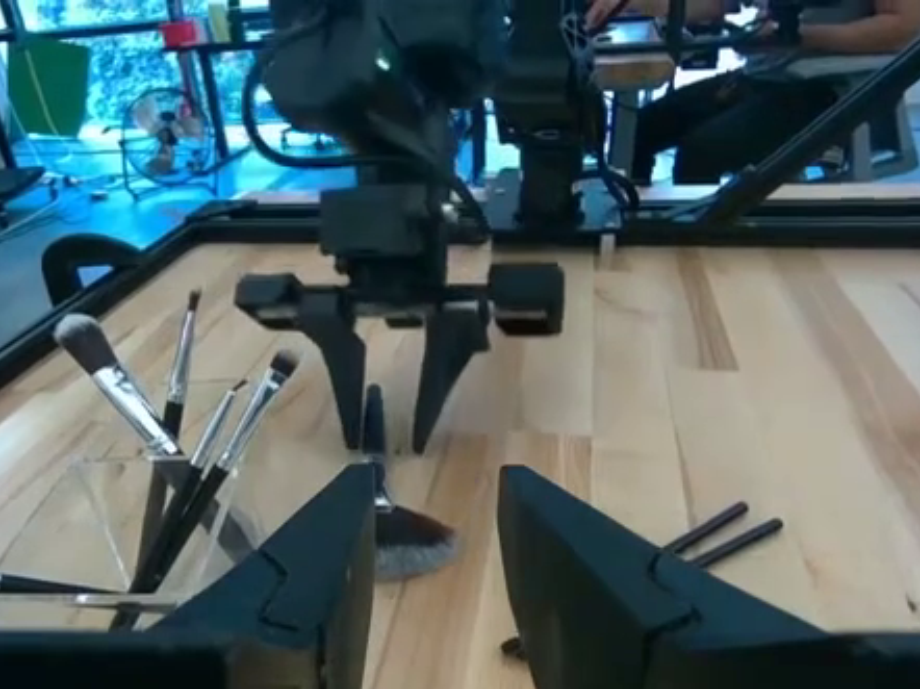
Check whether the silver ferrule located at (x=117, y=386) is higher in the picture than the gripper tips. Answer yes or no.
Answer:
Yes.
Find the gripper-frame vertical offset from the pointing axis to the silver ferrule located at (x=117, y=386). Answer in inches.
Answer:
Shift 1.7 in down.
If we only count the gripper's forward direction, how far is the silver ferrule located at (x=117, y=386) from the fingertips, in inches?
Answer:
6.7 in or so.
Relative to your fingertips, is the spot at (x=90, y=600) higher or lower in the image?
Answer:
In the image, the spot at (x=90, y=600) appears lower than the fingertips.
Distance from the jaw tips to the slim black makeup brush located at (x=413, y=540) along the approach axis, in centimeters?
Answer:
Around 16.9 cm forward.
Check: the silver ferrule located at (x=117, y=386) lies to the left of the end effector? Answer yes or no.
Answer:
yes
